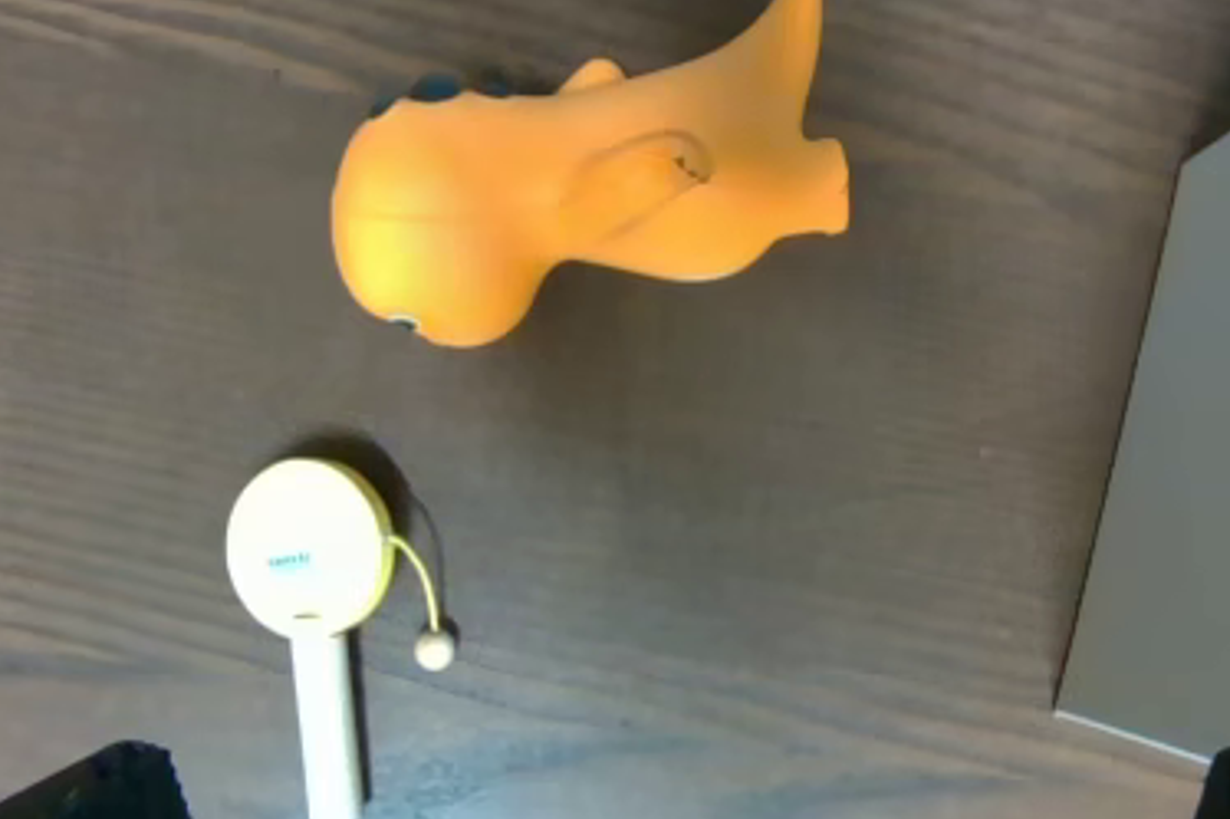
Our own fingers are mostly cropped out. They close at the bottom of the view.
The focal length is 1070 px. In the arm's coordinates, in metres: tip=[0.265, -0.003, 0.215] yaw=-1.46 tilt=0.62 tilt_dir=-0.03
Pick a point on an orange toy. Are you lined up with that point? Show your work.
Orange toy: pixel (646, 175)
Where the gripper would land if lowered vertically: (592, 654)
Offset right in the picture ≈ 0.009 m
Offset up in the picture ≈ 0.118 m
Picture right, in the arm's axes = (cos(yaw), sin(yaw)) = (cos(-1.46), sin(-1.46)) = (0.111, -0.994)
Picture up, in the arm's axes = (-sin(yaw), cos(yaw)) = (0.994, 0.111)
Move = offset right × picture right + offset up × picture up = 0.009 × (0.111, -0.994) + 0.118 × (0.994, 0.111) = (0.118, 0.004) m
New position = tip + move = (0.265, -0.003) + (0.118, 0.004) = (0.383, 0.001) m
Distance to move = √(0.118² + 0.004²) = 0.118 m
Lined up (within 0.02 m)? 0.118 ≥ 0.02, so no
